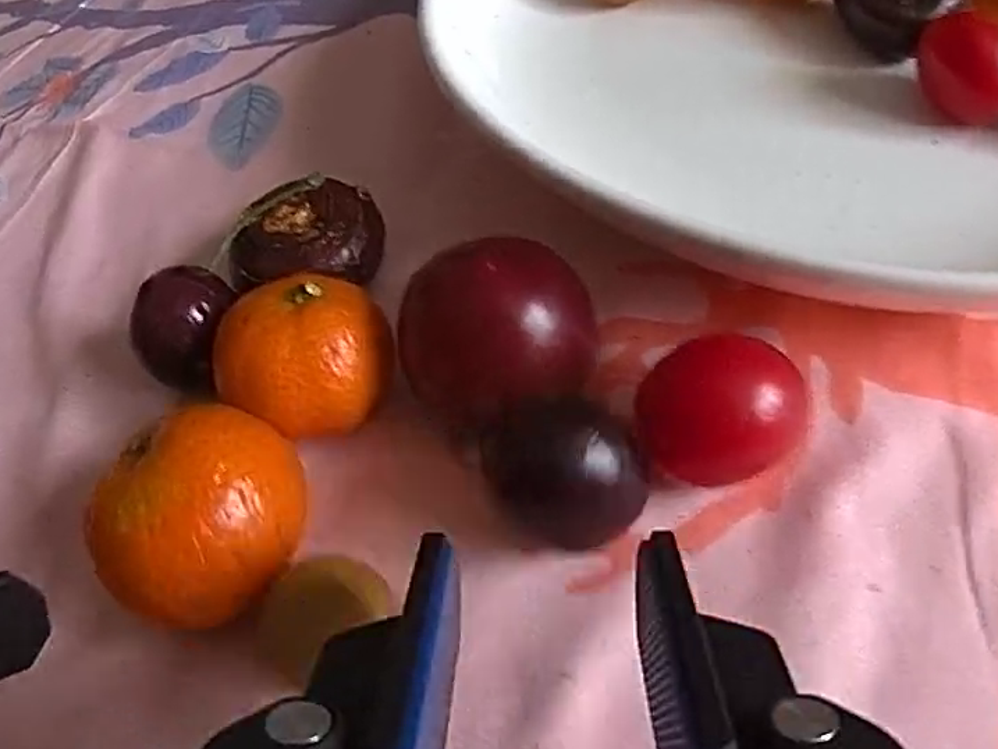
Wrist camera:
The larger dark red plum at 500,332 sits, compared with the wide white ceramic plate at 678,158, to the left in the photo.
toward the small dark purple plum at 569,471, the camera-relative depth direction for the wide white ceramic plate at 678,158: closer
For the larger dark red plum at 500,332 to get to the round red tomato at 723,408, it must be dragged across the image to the right.
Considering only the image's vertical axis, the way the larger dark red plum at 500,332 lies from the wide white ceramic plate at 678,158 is down.
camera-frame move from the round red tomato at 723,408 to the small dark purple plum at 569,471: 1.1 inches left, 0.4 inches down and 0.3 inches back
